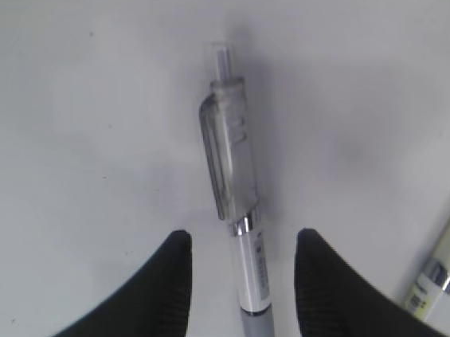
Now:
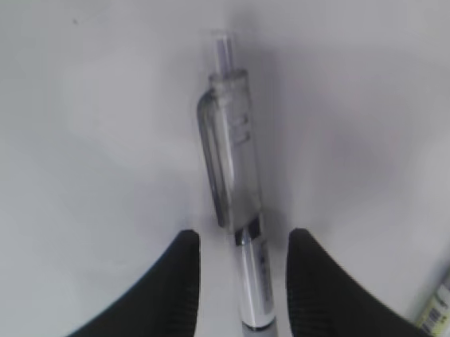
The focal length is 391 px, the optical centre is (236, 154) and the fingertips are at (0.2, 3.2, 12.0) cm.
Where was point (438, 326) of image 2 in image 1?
[419, 311]
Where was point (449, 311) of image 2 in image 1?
[428, 297]
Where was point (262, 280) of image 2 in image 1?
[258, 268]
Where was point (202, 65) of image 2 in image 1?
[204, 74]
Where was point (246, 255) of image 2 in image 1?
[243, 245]
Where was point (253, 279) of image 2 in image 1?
[250, 267]
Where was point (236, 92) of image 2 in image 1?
[235, 96]
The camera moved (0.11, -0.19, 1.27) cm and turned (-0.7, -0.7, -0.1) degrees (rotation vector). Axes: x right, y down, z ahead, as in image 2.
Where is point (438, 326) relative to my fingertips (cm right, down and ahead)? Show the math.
In image 1: (419, 311)
Lens distortion: small
Without the rotation = (419, 311) rotated by (0.7, 0.7, 0.1) degrees = (424, 307)
Parallax in y = 307 - 326 = -19 px
Pixels from centre = 307 - 154 = 153 px
Depth = (focal length * move down - pixels from centre * move ahead) / parallax = (391 * (-0.19) - 153 * 1.27) / (-19) = (-74.29 - 194.31) / (-19) = -268.6 / (-19) = 14.1 cm
Right of the camera = (x - centre x) * depth / focal length = (438 - 236) * 14.1 / 391 = 7.3 cm
Down from the camera = (y - centre y) * depth / focal length = (326 - 154) * 14.1 / 391 = 6.2 cm
From the fingertips = (right, down, depth) - fingertips = (7.3, 6.2, 14.1) - (0.2, 3.2, 12.0) = (7.1, 3.0, 2.1) cm
Between the fingers? no
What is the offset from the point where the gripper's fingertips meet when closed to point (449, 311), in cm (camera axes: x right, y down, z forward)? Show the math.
In image 1: (428, 297)
Lens distortion: small
Without the rotation = (428, 297) rotated by (0.7, 0.7, 0.1) degrees = (433, 293)
Parallax in y = 293 - 311 = -18 px
Pixels from centre = 293 - 154 = 139 px
Depth = (focal length * move down - pixels from centre * move ahead) / parallax = (391 * (-0.19) - 139 * 1.27) / (-18) = (-74.29 - 176.53) / (-18) = -250.82 / (-18) = 13.9 cm
Right of the camera = (x - centre x) * depth / focal length = (449 - 236) * 13.9 / 391 = 7.6 cm
Down from the camera = (y - centre y) * depth / focal length = (311 - 154) * 13.9 / 391 = 5.6 cm
From the fingertips = (right, down, depth) - fingertips = (7.6, 5.6, 13.9) - (0.2, 3.2, 12.0) = (7.4, 2.4, 1.9) cm
Between the fingers? no
